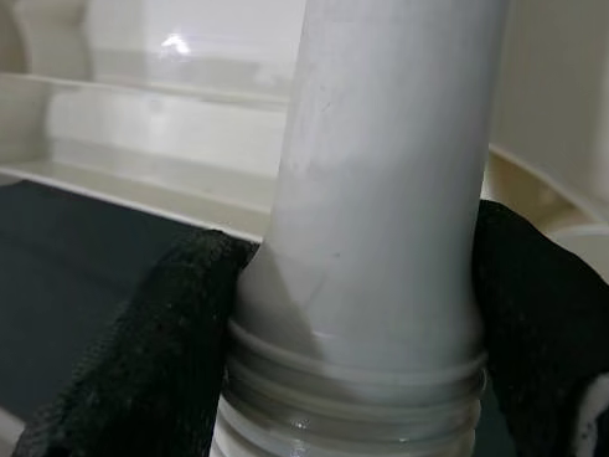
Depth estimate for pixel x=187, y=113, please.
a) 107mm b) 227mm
b

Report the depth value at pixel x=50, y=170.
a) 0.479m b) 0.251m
b

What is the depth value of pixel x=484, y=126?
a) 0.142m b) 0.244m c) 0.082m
c

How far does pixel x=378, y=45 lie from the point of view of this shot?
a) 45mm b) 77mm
b

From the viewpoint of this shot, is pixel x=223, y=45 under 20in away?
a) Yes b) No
a

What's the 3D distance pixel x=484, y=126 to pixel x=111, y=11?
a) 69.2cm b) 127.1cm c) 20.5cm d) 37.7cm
c

